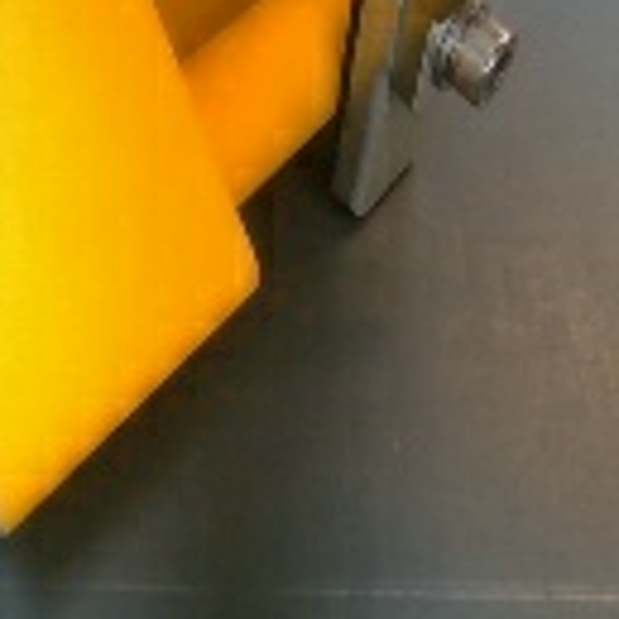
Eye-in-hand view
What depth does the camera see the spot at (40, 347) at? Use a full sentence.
The camera sees the spot at (40, 347) at a depth of 84 mm.

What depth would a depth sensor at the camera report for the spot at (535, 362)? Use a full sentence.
From where the picture was taken, the spot at (535, 362) is about 132 mm away.

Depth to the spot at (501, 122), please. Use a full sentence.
Measured from the camera, the spot at (501, 122) is 154 mm away.

